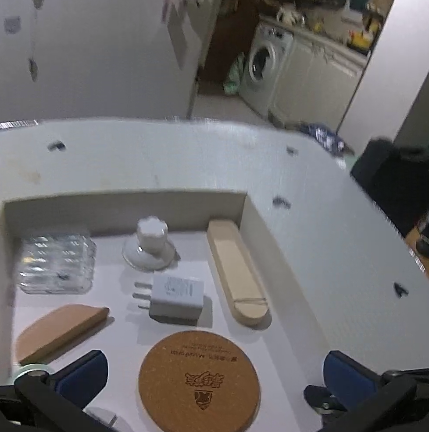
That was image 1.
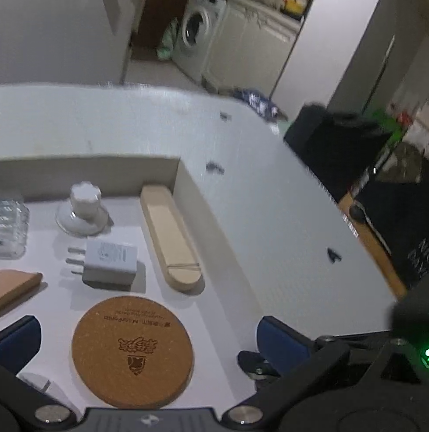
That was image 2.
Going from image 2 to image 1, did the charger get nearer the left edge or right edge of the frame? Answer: Right edge
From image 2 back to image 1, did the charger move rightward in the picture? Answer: Yes
